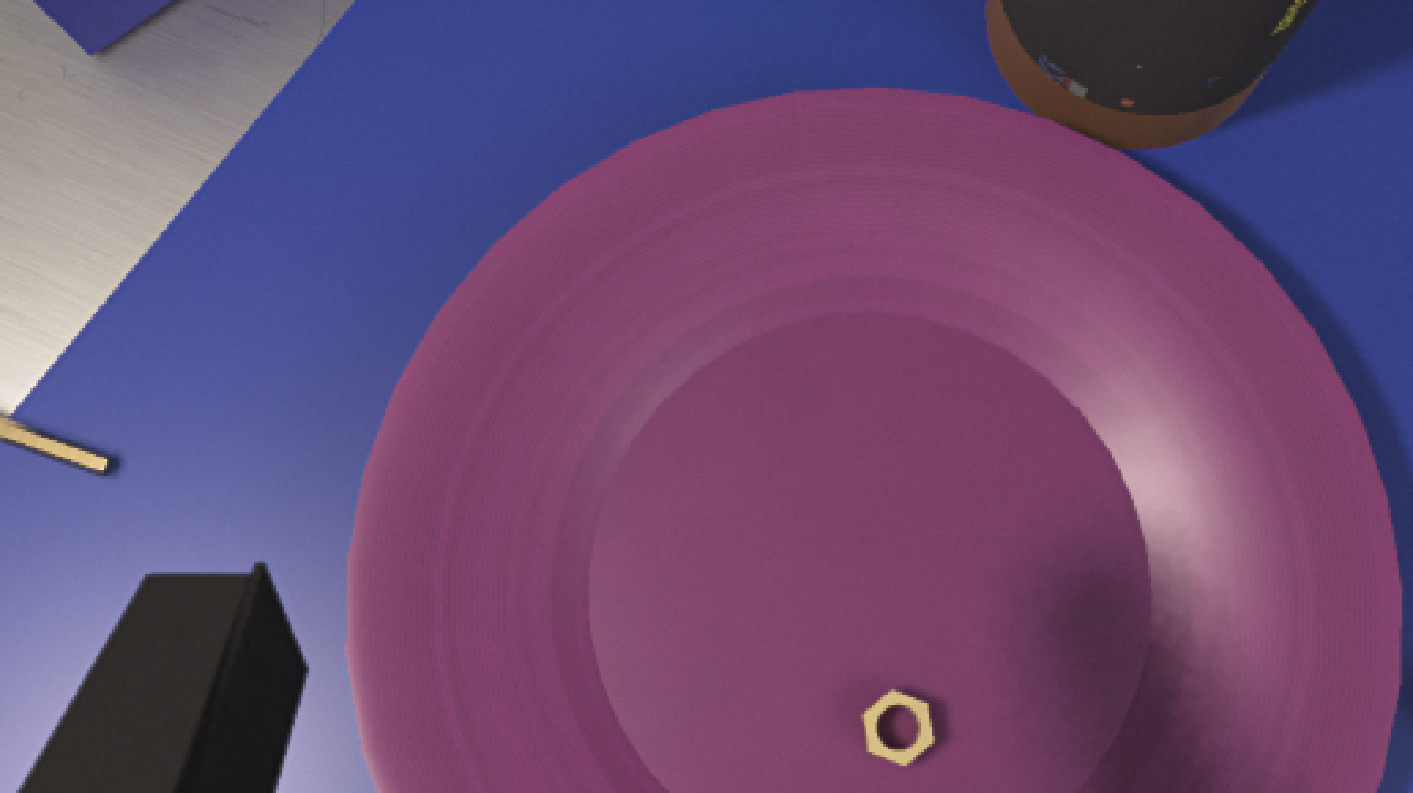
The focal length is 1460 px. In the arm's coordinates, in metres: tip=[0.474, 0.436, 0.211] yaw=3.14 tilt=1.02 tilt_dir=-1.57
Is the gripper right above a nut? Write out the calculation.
Nut: pixel (922, 728)
Spot straight below the gripper: (849, 674)
Gap right in the image ≈ 0.011 m
Gap up in the image ≈ -0.008 m
Image right, in the arm's axes = (cos(yaw), sin(yaw)) = (cos(3.14), sin(3.14)) = (-1.000, 0.002)
Image up, in the arm's axes = (-sin(yaw), cos(yaw)) = (-0.002, -1.000)
Move = gap right × image right + gap up × image up = 0.011 × (-1.000, 0.002) + (-0.008) × (-0.002, -1.000) = (-0.011, 0.008) m
Goal = tip + move = (0.474, 0.436) + (-0.011, 0.008) = (0.463, 0.444) m
Distance to move = √((-0.011)² + 0.008²) = 0.014 m
Lined up (within 0.02 m)? 0.014 < 0.02, so yes
